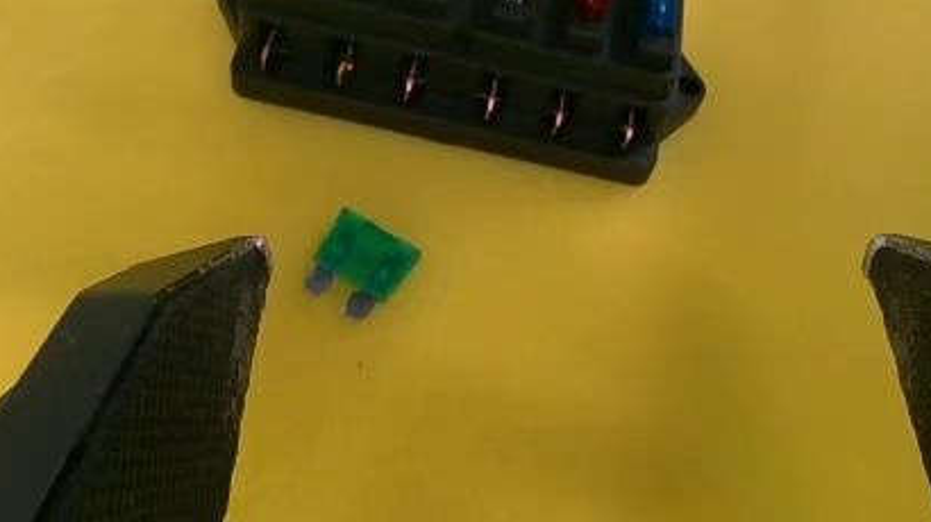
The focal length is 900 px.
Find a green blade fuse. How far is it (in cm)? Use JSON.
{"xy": [364, 255], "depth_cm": 17.2}
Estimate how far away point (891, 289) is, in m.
0.100
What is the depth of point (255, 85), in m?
0.184
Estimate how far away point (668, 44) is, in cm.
17.7
